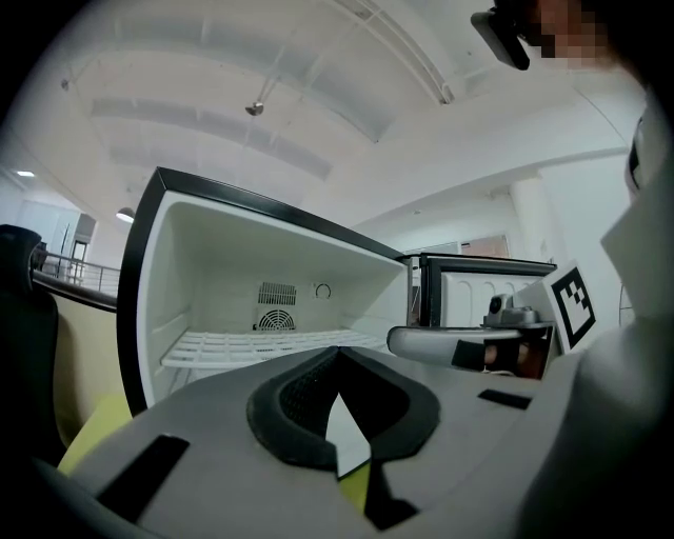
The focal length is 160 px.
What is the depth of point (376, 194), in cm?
234.2
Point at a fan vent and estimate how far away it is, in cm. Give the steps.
Location: (275, 320)
Edges: (260, 320), (293, 320)
Span in pixels = 293 − 260 = 33 px
True span ≈ 7.4 cm
Distance from the camera = focal length × true span ÷ span in pixels = 160 × 7.4 ÷ 33 = 35.9 cm
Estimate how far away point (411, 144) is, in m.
1.760
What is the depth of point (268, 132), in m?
2.146
